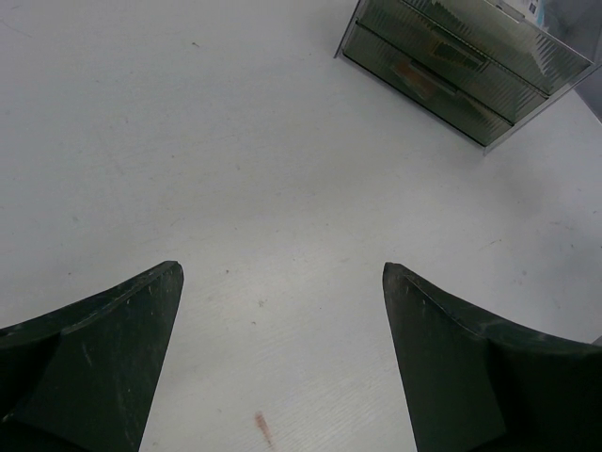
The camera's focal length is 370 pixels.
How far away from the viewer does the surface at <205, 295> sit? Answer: 34.5 cm
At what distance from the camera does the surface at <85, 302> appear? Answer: 9.9 cm
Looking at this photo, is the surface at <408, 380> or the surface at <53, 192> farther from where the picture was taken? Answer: the surface at <53, 192>
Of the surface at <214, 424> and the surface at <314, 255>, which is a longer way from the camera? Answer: the surface at <314, 255>
